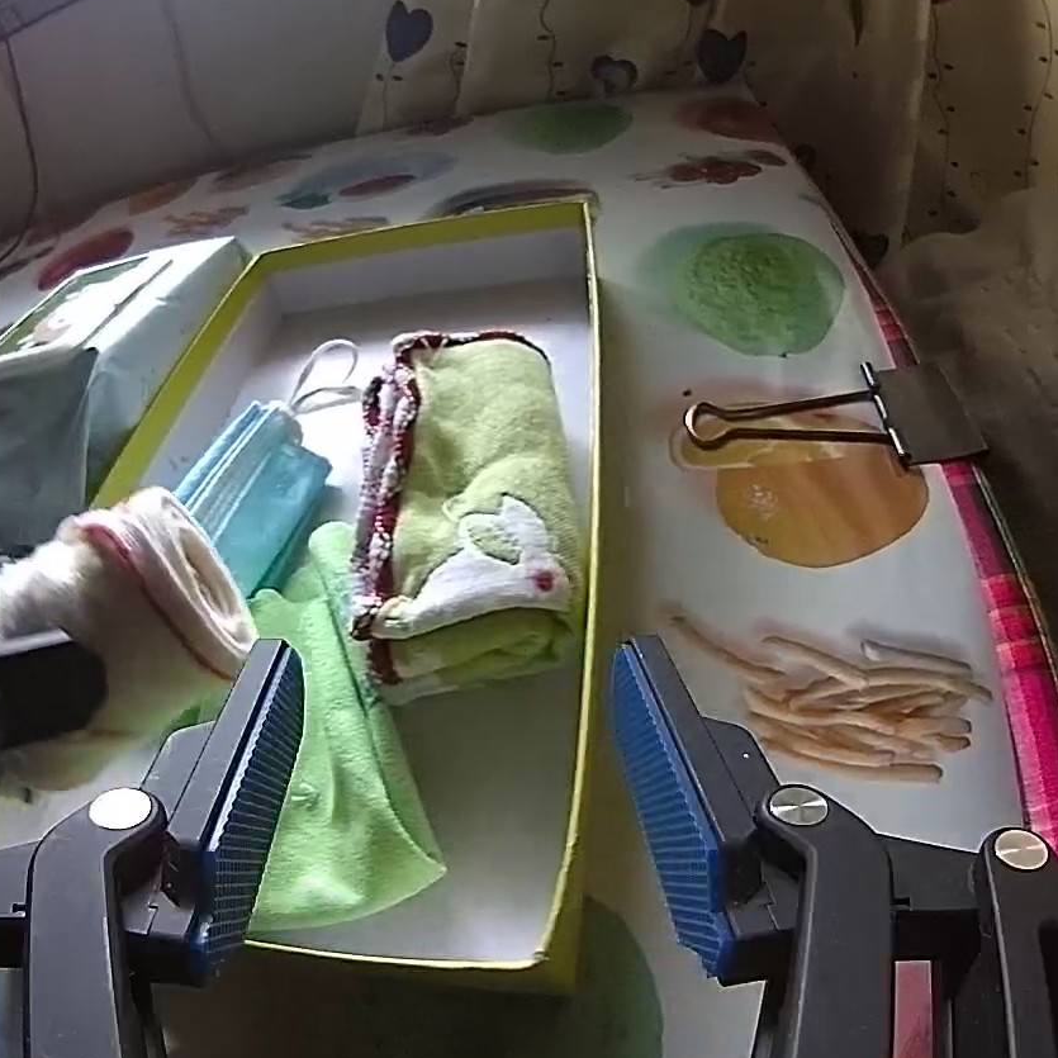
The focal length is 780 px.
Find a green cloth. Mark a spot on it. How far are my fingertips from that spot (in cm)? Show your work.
Where the fingertips would meet: pixel (459, 671), depth ≈ 12.9 cm
Green cloth: pixel (485, 598), depth ≈ 15.9 cm
Ahead = object depth − fingertip depth = 15.9 − 12.9 = 3.0 cm
Right of the fingertips ≈ 0.6 cm
Down from the fingertips ≈ -0.7 cm
Straight-line distance = √(ahead² + right² + down²) = √(3.0² + 0.6² + (-0.7)²) = 3.1 cm
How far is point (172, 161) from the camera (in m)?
0.674
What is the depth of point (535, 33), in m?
0.495
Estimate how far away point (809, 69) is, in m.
0.502
